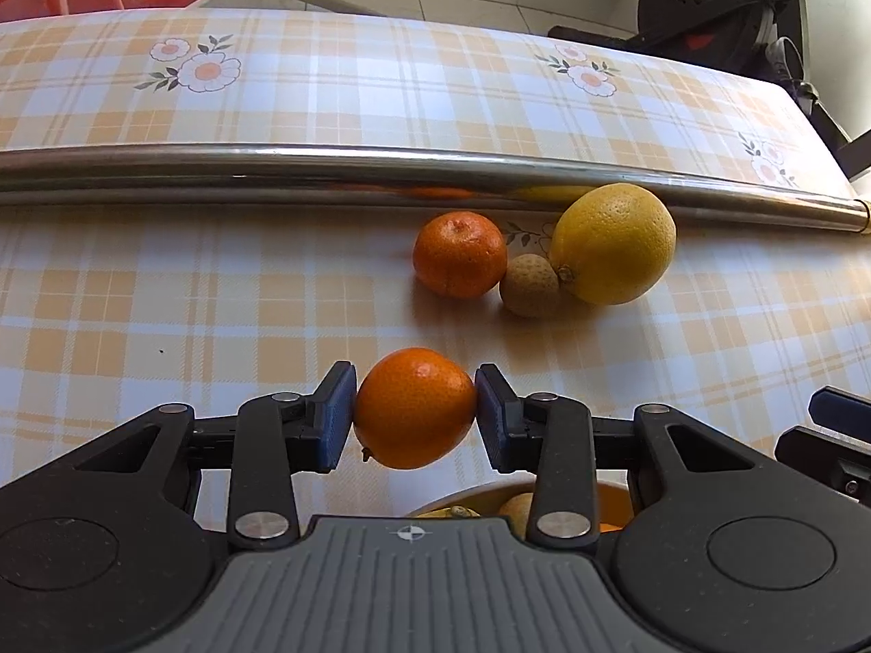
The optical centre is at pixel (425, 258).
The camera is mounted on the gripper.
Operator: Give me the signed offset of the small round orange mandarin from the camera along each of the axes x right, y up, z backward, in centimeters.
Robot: (0.1, -3.9, -12.7)
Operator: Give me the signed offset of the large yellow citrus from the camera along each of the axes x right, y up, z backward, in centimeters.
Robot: (8.7, 0.5, -20.8)
